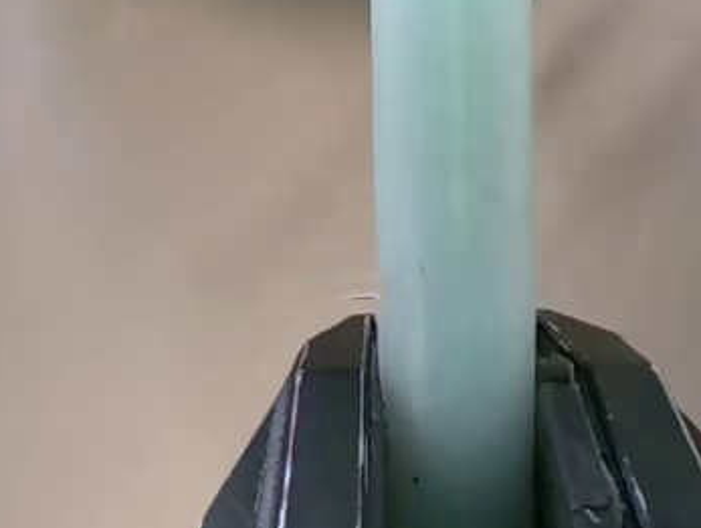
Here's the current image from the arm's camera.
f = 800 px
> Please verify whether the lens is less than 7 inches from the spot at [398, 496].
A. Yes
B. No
A
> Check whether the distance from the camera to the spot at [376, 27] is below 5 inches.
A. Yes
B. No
A
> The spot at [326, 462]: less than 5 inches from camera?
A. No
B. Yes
B
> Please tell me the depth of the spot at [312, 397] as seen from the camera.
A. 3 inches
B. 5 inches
A
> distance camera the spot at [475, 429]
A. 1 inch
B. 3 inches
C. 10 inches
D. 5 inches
B
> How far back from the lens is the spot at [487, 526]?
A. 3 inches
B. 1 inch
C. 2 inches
A
